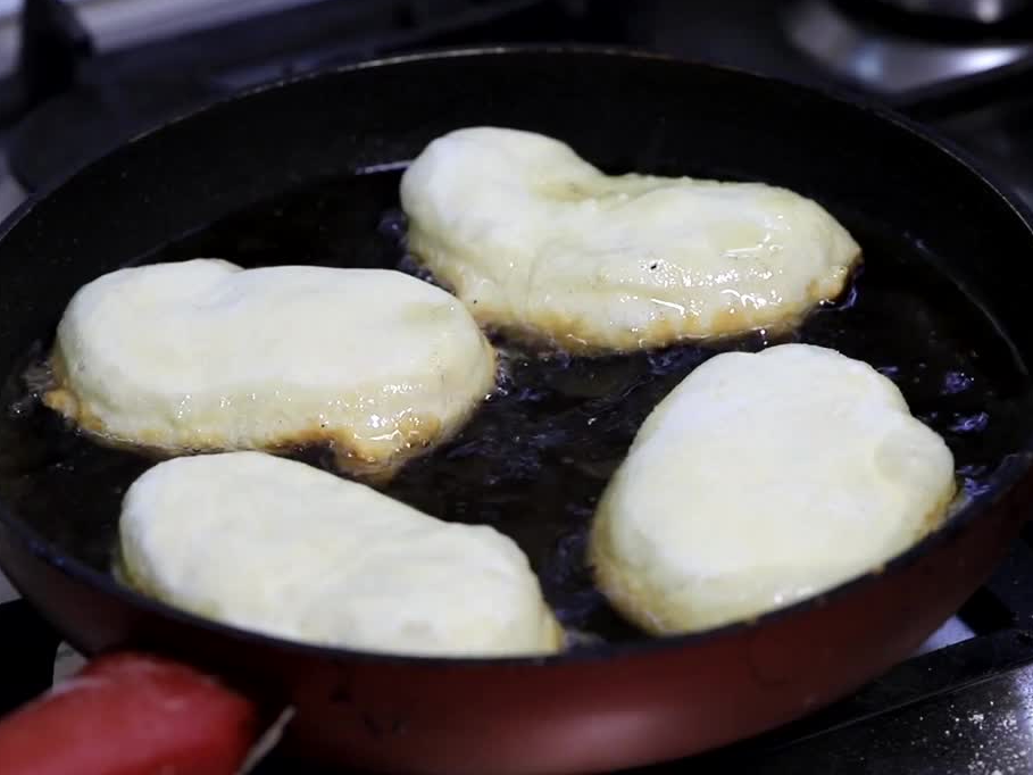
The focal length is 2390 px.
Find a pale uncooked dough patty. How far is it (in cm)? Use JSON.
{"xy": [615, 246], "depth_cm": 63.2}
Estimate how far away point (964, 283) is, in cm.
64.5
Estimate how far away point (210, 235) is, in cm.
67.4
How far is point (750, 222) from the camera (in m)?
0.635
